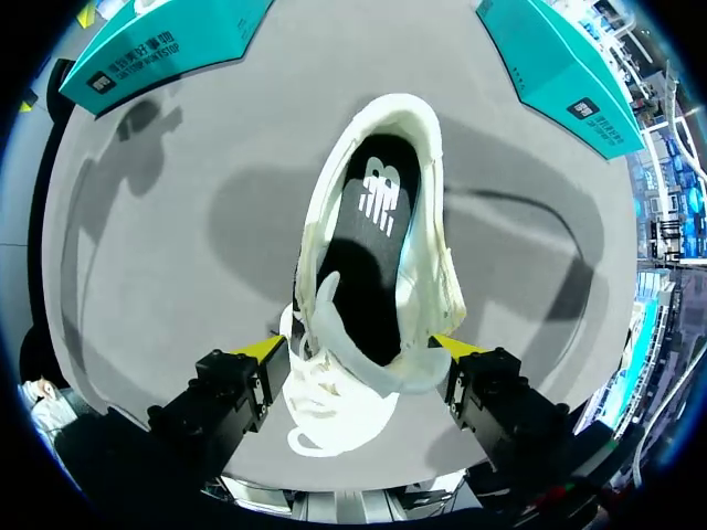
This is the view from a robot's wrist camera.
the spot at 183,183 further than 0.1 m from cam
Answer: yes
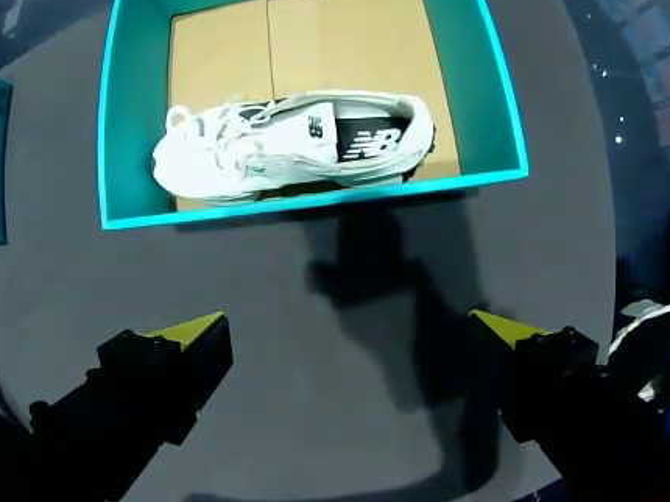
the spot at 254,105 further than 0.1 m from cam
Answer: yes
